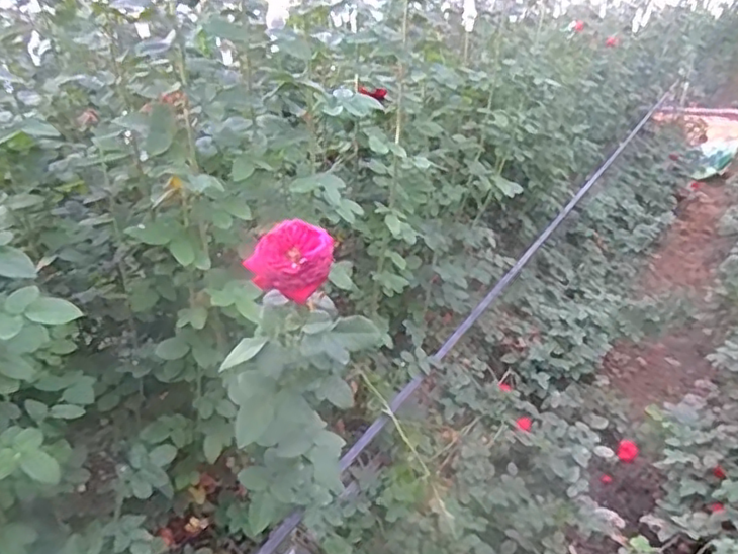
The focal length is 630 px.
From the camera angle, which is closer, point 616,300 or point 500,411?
point 500,411

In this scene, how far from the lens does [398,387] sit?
151.6 centimetres

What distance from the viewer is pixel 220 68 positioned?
3.030ft

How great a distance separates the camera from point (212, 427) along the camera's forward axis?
1.12 m

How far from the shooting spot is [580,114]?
248.4 cm

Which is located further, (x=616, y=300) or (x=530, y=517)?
(x=616, y=300)

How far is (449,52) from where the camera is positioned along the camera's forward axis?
72.64 inches

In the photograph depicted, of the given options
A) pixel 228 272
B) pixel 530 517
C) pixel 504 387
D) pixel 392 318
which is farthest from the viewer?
pixel 504 387

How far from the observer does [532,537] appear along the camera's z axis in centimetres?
156.3

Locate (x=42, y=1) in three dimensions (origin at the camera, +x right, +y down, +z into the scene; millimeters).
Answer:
(-604, -511, 1165)

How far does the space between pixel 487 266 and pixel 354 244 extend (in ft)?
2.18

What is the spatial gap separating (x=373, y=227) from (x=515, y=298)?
92.8 cm

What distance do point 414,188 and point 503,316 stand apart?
2.677 ft

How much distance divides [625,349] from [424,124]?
168.5 cm

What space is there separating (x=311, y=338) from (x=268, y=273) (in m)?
0.11

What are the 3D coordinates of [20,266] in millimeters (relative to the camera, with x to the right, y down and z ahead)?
(-416, -13, 752)

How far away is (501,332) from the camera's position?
2181 millimetres

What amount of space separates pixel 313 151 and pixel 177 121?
0.26 meters

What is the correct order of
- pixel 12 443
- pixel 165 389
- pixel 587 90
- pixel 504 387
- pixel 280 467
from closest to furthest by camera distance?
pixel 12 443, pixel 280 467, pixel 165 389, pixel 504 387, pixel 587 90

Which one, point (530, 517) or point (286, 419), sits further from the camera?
point (530, 517)

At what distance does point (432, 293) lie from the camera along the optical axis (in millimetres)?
1752

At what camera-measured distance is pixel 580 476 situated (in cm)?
153.9

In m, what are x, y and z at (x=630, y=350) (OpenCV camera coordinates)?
(1.138, 0.319, 2.738)
